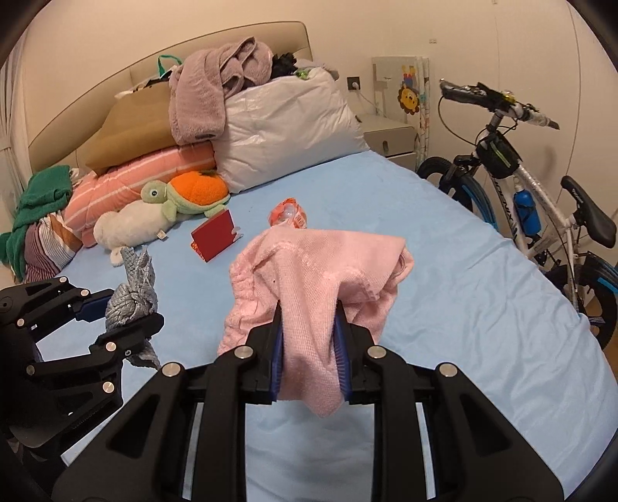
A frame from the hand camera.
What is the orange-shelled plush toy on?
The orange-shelled plush toy is on the bed.
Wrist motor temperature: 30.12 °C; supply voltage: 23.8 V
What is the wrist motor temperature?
30.12 °C
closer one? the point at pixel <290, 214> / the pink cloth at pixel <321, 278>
the pink cloth
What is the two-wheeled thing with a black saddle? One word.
Bicycle
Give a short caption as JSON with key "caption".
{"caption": "Black robot grippers working with cloths over a bed in a bedroom"}
